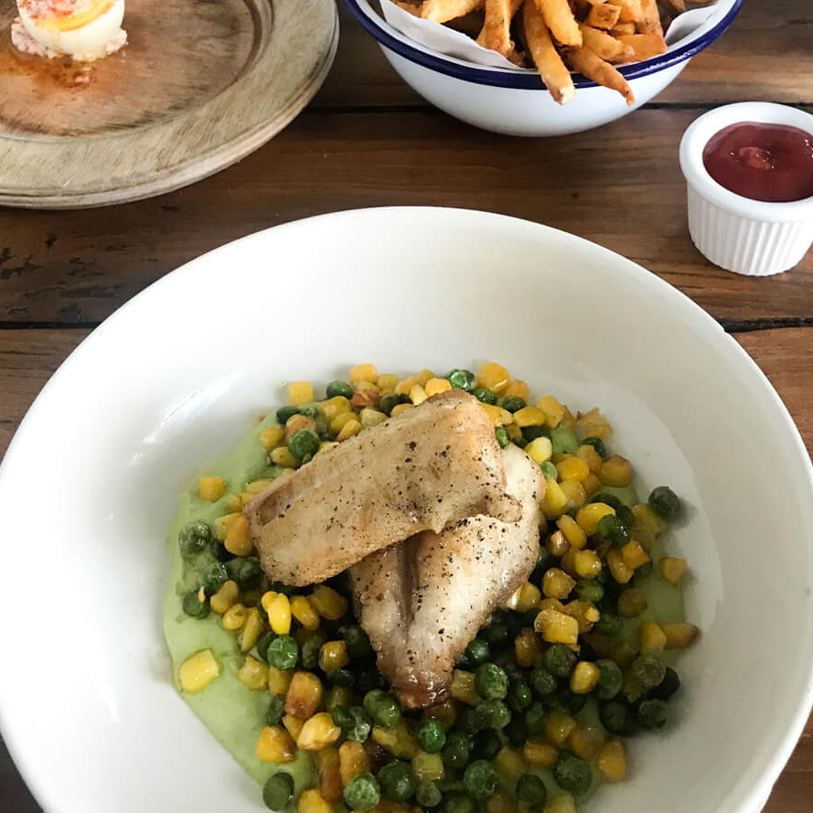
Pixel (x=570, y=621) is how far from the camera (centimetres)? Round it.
~46 cm
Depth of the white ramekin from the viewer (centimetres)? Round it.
~55 cm
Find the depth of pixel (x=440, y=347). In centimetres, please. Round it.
~54 cm
